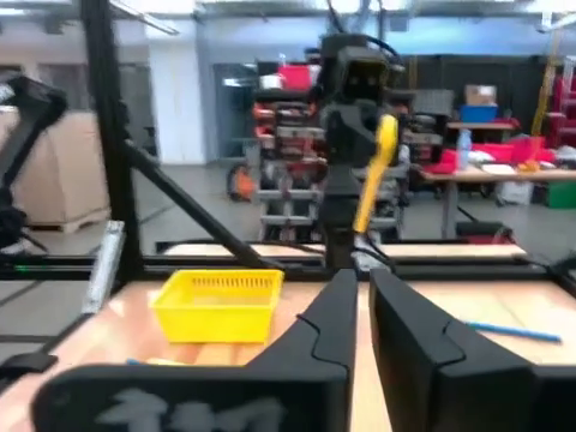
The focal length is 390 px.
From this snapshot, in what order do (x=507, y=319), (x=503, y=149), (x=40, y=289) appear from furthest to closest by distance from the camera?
(x=40, y=289), (x=503, y=149), (x=507, y=319)

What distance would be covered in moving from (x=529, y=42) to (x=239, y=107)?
12.205 ft

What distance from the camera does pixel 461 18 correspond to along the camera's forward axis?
4.398 metres

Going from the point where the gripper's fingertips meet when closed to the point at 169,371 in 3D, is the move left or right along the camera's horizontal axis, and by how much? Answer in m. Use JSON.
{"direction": "left", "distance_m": 0.031}

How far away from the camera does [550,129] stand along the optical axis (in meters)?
3.886

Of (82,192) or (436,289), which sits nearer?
(436,289)

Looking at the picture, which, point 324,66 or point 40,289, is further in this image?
point 40,289

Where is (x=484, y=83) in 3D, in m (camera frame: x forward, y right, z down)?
(4.299, 2.301, -1.555)

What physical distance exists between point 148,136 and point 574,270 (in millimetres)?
5558

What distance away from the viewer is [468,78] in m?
4.310

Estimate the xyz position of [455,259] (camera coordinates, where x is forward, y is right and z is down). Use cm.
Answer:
(68.0, 30.8, 8.0)

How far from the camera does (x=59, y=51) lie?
4578mm

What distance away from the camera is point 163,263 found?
72.4 centimetres

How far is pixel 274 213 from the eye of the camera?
2.425 metres

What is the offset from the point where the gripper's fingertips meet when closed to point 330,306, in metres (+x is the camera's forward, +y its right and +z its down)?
(-0.029, -0.012, 0.000)

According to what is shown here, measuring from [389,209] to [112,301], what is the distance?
192.8cm

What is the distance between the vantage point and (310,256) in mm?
737

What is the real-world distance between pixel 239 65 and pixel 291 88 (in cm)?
310.1

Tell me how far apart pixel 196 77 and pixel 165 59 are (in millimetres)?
463

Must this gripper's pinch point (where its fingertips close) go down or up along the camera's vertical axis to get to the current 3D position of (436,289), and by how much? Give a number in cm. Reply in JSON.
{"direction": "down", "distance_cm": 10.1}

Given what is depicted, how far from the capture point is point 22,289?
269.8 centimetres

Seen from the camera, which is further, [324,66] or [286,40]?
[286,40]

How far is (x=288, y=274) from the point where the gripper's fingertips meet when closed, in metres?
0.562

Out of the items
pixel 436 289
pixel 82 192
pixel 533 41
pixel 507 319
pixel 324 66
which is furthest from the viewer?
pixel 533 41

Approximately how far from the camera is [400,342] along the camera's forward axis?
2.85 inches

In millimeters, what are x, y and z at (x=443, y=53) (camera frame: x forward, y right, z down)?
(4431, 1860, -1943)

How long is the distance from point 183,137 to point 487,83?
397.0cm
